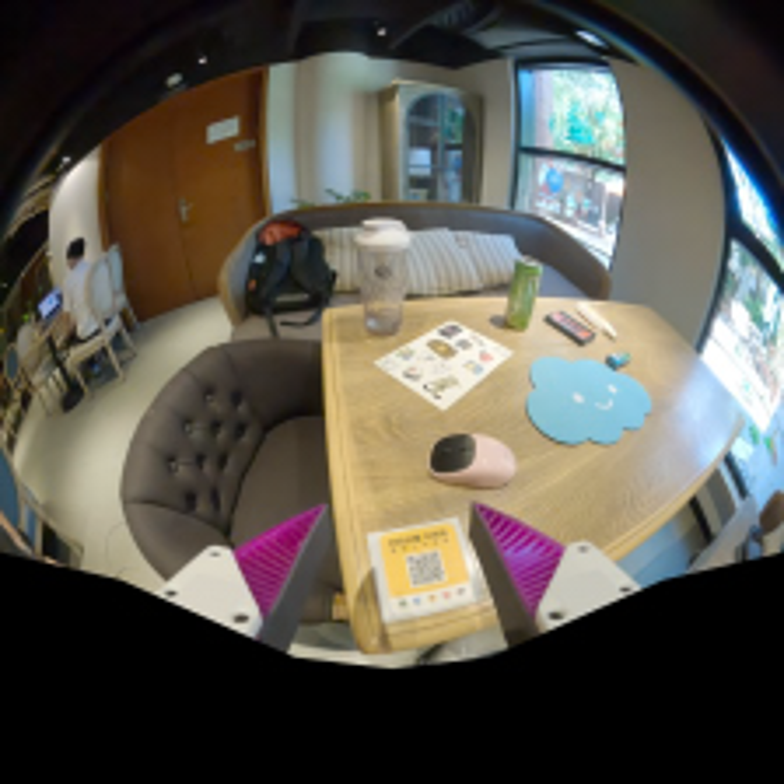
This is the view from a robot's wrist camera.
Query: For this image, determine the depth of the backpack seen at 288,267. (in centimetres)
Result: About 116.2 cm from the camera.
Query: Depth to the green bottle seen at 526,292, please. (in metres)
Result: Somewhere near 0.550 m.
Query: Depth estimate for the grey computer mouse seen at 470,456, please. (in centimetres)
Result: The camera is 33.9 cm from the grey computer mouse seen at 470,456.
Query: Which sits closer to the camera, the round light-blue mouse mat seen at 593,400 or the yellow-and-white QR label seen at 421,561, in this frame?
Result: The yellow-and-white QR label is nearer.
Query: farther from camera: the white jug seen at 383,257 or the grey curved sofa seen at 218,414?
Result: The grey curved sofa, I'd say.
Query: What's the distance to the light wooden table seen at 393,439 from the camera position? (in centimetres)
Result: Maybe 39.9 cm.
